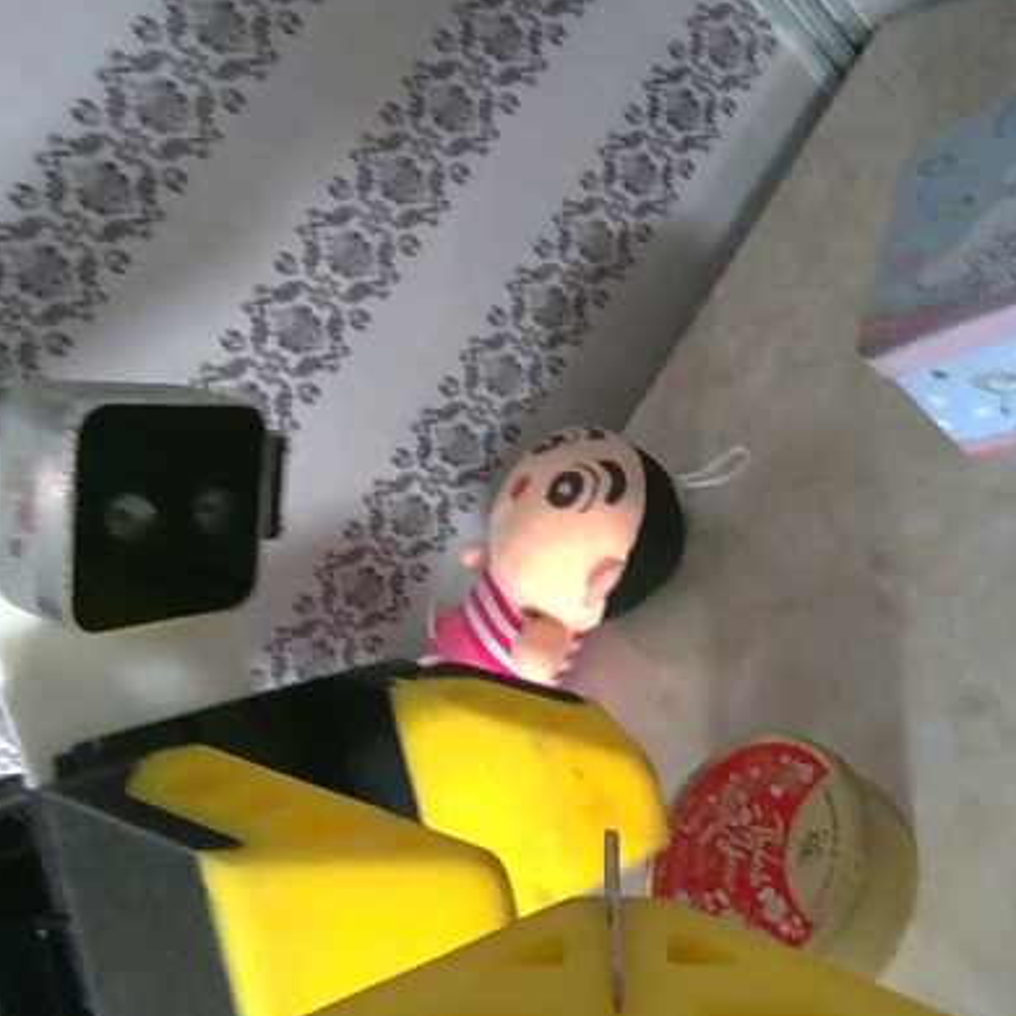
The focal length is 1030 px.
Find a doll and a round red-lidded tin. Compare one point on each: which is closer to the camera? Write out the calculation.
Doll: pixel (584, 543), depth ≈ 51.8 cm
Round red-lidded tin: pixel (788, 847), depth ≈ 35.9 cm
Compare the depths: 35.9 < 51.8
Closer: round red-lidded tin
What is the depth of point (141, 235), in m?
0.61
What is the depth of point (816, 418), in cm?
54.8
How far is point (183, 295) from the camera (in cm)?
62.5
